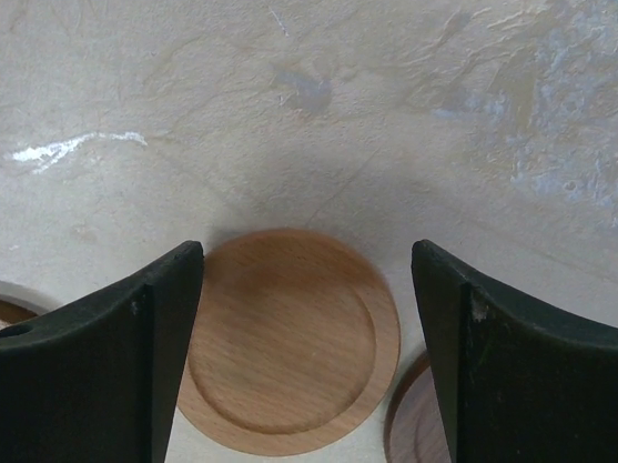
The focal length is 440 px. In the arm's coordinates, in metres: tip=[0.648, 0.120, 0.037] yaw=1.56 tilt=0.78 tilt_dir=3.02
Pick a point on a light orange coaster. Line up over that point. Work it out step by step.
Light orange coaster: pixel (292, 360)
Going straight down, the gripper lands at: (304, 244)
Offset right in the picture ≈ -0.005 m
Offset up in the picture ≈ -0.045 m
Picture right, in the arm's axes = (cos(yaw), sin(yaw)) = (cos(1.56), sin(1.56)) = (0.011, 1.000)
Picture up, in the arm's axes = (-sin(yaw), cos(yaw)) = (-1.000, 0.011)
Move = offset right · picture right + offset up · picture up = -0.005 · (0.011, 1.000) + (-0.045) · (-1.000, 0.011) = (0.045, -0.005) m
Goal = tip + move = (0.648, 0.120) + (0.045, -0.005) = (0.693, 0.115) m
Length of the move = √(0.045² + (-0.005)²) = 0.045 m
Lined up already (within 0.02 m)? 0.045 ≥ 0.02, so no
